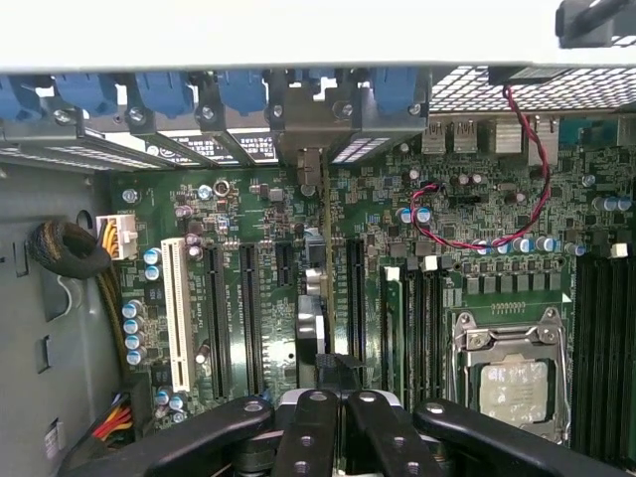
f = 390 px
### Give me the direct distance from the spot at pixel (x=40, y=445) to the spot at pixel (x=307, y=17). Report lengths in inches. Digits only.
7.6

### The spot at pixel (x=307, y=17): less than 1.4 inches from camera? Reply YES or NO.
NO

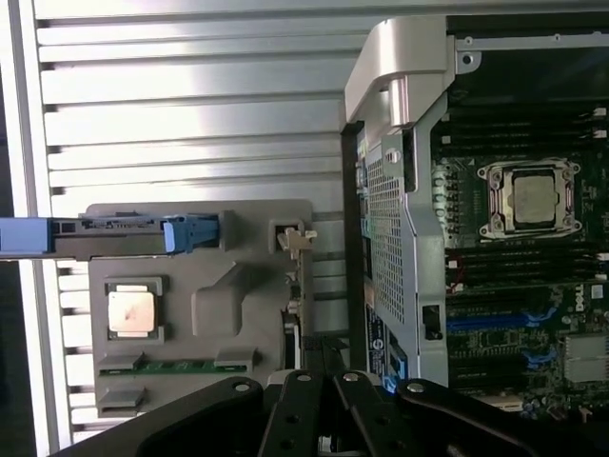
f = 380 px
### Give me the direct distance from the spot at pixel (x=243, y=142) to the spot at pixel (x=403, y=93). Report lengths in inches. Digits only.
7.8

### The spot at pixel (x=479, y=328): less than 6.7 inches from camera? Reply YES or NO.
NO

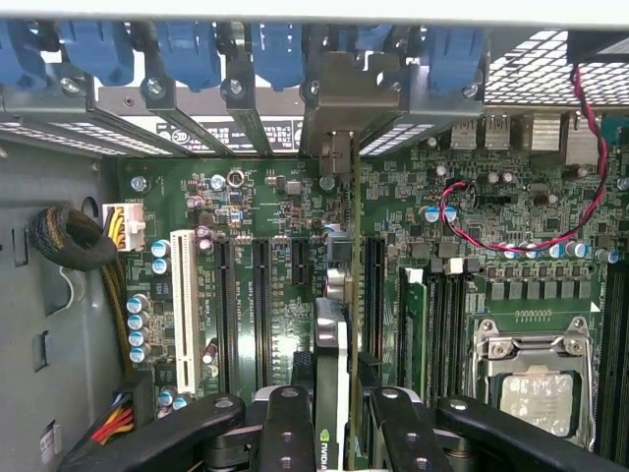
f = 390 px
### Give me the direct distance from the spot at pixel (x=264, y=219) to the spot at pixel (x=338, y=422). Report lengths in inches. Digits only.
4.5

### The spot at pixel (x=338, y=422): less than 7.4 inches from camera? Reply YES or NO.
YES

